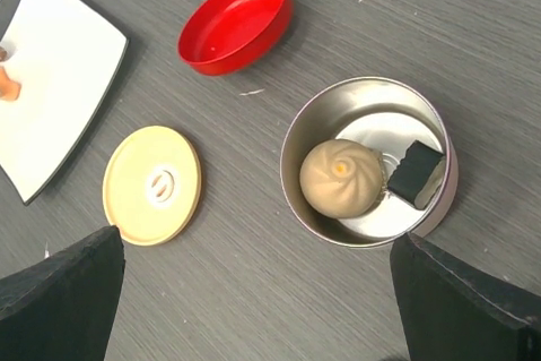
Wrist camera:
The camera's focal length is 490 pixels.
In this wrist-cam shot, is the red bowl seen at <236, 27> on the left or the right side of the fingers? left
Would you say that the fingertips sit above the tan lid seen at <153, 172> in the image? no
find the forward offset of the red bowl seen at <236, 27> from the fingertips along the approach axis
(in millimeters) 326 millimeters
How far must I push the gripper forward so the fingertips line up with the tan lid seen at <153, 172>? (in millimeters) 230 millimeters
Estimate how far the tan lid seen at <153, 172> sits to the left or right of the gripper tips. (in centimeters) left: 10.4 centimeters
